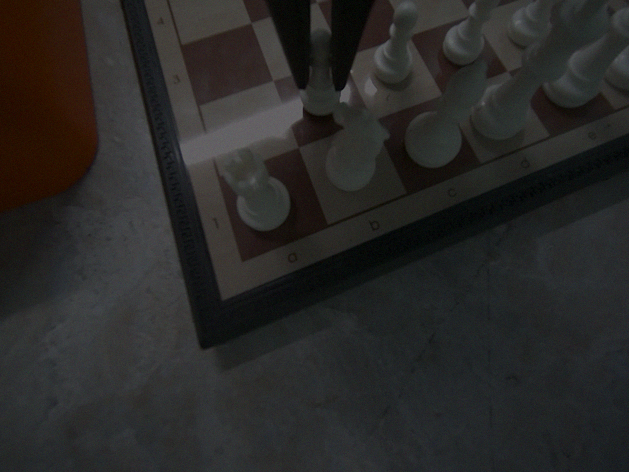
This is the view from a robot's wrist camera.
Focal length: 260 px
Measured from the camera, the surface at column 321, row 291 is 90 millimeters away.
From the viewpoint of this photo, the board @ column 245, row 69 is 111 millimeters away.
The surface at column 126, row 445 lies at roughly 93 millimeters from the camera.
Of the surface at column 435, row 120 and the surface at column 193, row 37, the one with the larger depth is the surface at column 193, row 37.
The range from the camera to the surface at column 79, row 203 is 115 millimeters.
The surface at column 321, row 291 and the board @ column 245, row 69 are 90 millimeters apart.
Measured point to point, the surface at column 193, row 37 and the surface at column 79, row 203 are 82 millimeters apart.
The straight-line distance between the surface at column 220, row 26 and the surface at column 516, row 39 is 128 millimeters.
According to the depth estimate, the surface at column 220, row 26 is 116 millimeters from the camera.
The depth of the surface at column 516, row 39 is 108 millimeters.
